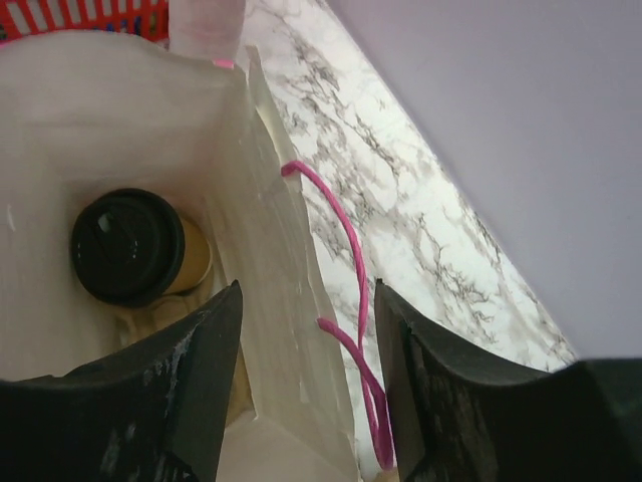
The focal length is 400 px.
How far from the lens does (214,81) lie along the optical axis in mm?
201

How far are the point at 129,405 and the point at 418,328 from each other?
6.6 cm

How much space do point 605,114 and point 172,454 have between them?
18.69 inches

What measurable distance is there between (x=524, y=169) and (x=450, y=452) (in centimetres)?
49.5

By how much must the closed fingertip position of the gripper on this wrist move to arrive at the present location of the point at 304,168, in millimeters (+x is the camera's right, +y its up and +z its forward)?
(-3, 55, 38)

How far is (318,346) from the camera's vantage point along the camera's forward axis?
0.18m

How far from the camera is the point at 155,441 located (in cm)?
7.3

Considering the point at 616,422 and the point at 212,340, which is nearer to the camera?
the point at 616,422

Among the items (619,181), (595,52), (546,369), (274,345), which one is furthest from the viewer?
(546,369)

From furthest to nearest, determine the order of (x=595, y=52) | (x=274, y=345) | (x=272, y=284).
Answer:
(x=595, y=52) → (x=274, y=345) → (x=272, y=284)

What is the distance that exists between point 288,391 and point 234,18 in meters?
0.30

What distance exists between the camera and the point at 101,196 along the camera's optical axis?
11.03 inches

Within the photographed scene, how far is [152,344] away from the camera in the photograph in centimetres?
9.0

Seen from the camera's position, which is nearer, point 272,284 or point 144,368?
point 144,368

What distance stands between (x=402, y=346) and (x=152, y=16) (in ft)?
1.52

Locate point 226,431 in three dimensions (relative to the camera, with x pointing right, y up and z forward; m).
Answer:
(-0.087, -0.167, 0.348)

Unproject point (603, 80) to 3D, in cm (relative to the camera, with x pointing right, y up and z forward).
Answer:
(27.1, 15.7, 37.7)

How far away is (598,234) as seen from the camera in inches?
18.05

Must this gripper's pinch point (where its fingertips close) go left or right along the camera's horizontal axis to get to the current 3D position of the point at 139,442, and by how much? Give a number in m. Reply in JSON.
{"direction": "left", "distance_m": 0.026}

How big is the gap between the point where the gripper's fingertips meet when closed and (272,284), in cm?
10.2

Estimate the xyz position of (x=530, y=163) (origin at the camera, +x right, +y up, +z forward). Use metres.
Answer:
(0.252, 0.098, 0.478)

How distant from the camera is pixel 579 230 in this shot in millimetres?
474

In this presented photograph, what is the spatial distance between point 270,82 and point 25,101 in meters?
0.37

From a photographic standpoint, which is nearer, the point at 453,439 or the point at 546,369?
the point at 453,439

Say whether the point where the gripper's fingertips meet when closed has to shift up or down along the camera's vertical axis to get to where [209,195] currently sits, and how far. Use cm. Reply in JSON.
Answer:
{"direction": "up", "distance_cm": 6.1}

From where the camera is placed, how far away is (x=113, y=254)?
0.900ft

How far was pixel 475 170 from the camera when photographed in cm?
54.3
